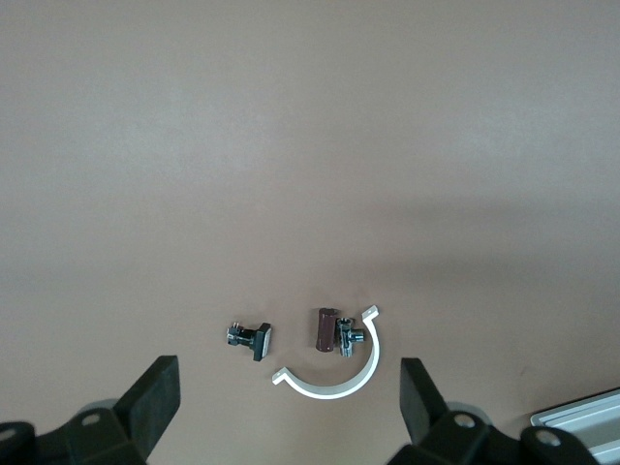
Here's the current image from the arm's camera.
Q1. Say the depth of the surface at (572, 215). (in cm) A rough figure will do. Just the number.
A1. 56

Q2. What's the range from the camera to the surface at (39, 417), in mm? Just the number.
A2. 617

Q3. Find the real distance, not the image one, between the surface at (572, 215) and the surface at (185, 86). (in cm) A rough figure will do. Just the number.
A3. 60

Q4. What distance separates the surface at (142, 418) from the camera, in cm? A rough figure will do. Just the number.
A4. 12

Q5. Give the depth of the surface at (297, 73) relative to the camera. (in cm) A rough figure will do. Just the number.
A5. 53

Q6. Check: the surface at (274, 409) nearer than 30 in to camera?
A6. yes

